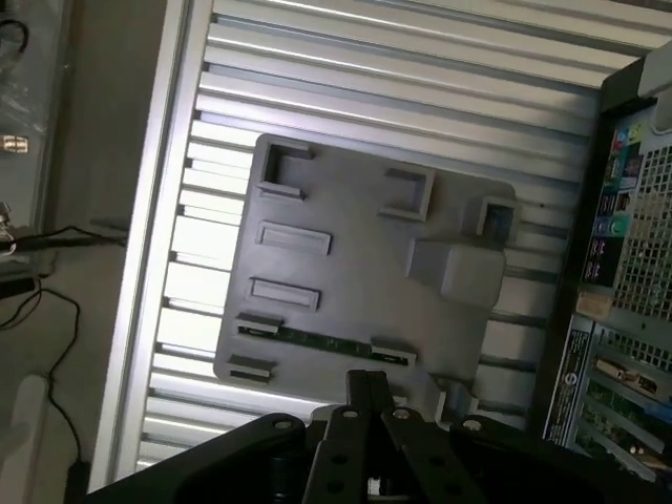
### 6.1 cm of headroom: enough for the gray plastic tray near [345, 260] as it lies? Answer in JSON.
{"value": false}

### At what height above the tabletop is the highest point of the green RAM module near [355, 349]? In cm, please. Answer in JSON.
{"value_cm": 2.6}

